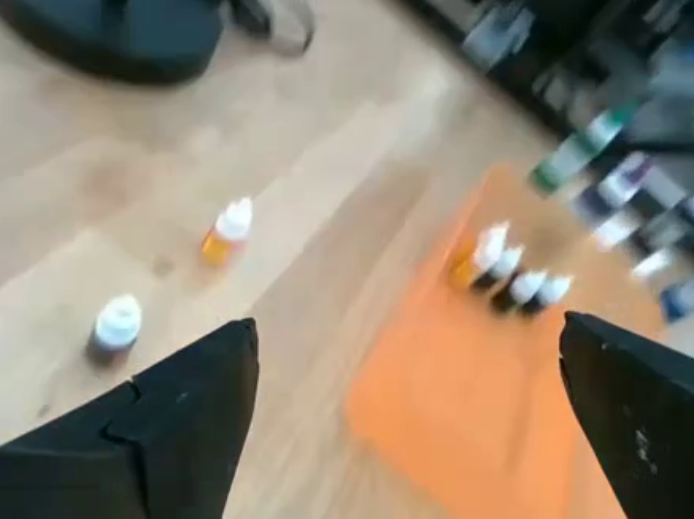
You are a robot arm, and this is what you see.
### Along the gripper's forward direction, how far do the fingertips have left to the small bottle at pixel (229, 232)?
17 centimetres

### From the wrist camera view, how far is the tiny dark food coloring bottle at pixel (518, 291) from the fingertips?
32 centimetres

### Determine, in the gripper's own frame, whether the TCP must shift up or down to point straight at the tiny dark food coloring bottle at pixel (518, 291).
down

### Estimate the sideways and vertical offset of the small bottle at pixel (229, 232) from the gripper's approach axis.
8 centimetres left and 4 centimetres down

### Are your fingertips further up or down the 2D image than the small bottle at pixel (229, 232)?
down

